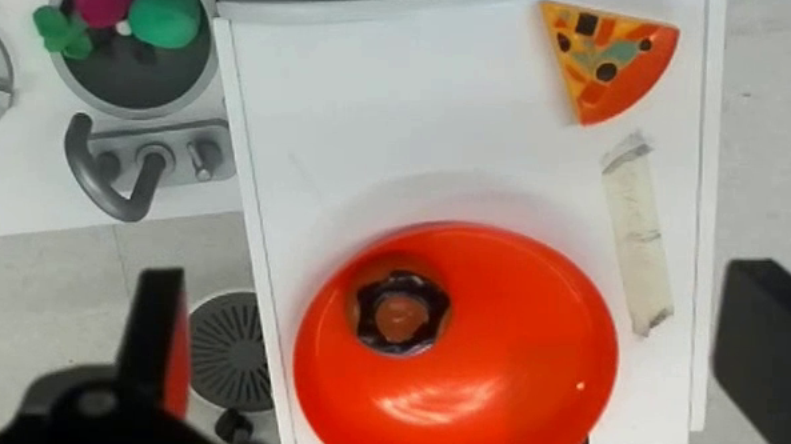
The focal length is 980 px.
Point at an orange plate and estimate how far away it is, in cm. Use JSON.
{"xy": [508, 396], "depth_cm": 59.0}
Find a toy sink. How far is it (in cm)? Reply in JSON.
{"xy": [150, 76], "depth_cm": 94.1}
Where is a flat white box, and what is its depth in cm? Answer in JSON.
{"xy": [415, 131], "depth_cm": 52.7}
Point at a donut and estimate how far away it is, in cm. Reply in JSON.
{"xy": [402, 312], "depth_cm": 54.7}
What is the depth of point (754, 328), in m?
0.152
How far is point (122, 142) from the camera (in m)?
0.948
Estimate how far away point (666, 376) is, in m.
0.574
